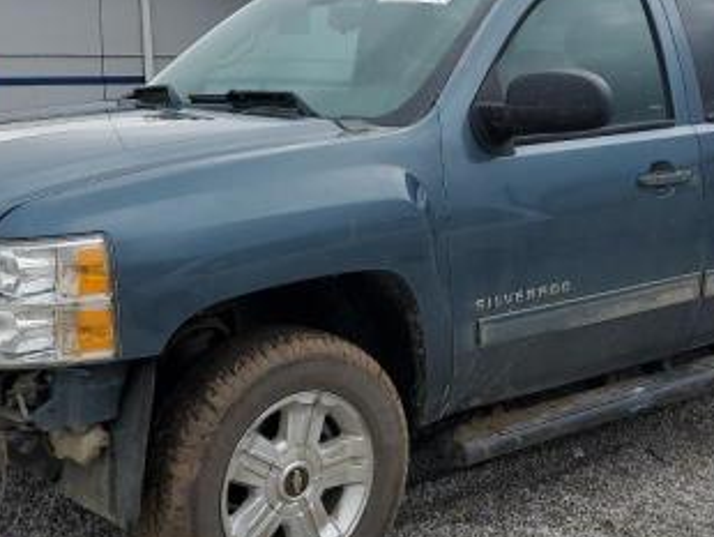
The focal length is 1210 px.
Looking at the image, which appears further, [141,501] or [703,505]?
[703,505]

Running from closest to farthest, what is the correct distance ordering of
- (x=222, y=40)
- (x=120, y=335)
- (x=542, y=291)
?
(x=120, y=335) < (x=542, y=291) < (x=222, y=40)

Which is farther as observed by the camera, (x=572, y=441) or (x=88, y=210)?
(x=572, y=441)

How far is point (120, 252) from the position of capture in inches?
116

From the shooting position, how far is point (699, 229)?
14.3ft

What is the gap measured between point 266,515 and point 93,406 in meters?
0.62

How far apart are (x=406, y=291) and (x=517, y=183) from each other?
533mm

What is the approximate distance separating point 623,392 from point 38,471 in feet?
6.87

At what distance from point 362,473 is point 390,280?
1.85 ft

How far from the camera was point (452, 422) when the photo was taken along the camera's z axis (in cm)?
441

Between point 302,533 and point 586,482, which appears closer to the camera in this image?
point 302,533

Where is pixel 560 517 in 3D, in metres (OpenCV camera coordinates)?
(0.70, 0.86, 4.17)

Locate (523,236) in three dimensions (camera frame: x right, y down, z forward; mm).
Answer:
(523, -101, 3794)

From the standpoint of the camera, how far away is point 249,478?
3298 mm

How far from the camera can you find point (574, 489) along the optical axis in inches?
174

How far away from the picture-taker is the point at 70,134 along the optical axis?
3609 mm

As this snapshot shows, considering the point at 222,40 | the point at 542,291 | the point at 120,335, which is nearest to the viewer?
the point at 120,335

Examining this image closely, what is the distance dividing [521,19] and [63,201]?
5.74 feet

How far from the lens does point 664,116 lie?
14.3 feet

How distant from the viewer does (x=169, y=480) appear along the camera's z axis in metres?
3.15

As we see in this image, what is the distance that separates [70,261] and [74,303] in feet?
0.33

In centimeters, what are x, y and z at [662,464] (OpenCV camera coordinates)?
(118, 76, 468)

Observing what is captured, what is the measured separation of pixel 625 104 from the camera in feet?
14.0
